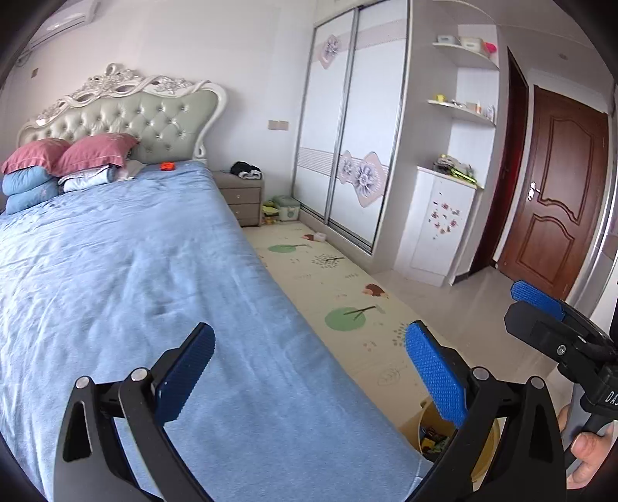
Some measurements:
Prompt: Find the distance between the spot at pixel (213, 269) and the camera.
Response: Around 16 in

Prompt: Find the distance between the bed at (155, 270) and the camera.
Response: Around 15 in

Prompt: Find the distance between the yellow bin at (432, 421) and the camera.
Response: Around 21 in

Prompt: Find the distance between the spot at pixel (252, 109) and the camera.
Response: Around 69 in

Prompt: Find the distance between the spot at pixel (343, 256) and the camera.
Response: Around 67 in

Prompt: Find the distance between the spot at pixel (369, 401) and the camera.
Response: Around 9 in

